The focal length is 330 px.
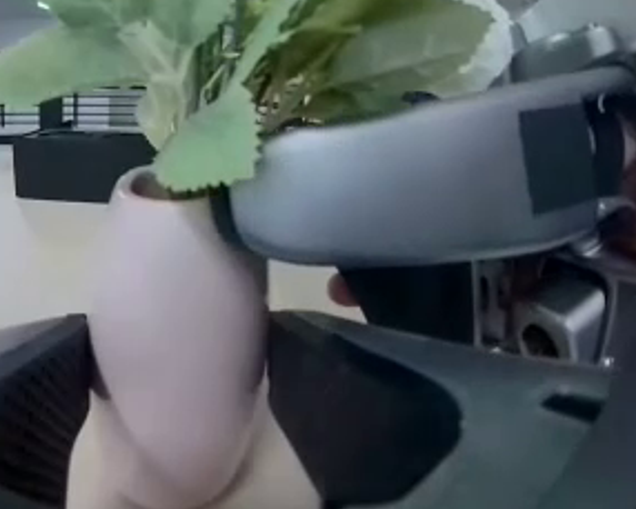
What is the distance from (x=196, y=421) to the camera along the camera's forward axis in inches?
3.60

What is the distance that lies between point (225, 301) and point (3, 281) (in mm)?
227

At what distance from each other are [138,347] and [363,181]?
0.07 m

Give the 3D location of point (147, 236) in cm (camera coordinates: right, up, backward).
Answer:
(-3.8, 0.3, -7.1)

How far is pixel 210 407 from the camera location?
0.09m

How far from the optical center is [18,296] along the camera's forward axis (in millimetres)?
177

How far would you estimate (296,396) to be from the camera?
0.09 m

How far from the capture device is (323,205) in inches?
2.64

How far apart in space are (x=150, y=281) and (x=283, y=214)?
36mm

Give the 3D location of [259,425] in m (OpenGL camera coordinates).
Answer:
(-0.024, -0.086, -0.168)

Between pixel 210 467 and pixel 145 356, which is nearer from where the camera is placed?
pixel 145 356

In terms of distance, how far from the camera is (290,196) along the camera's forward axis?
67 mm

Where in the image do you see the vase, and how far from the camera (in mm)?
(179, 350), 81 mm

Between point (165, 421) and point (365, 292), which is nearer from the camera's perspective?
point (165, 421)

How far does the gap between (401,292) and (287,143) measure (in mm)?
76

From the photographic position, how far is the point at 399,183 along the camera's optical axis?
0.07 metres

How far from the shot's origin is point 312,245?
7.1cm

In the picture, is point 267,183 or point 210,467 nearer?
point 267,183
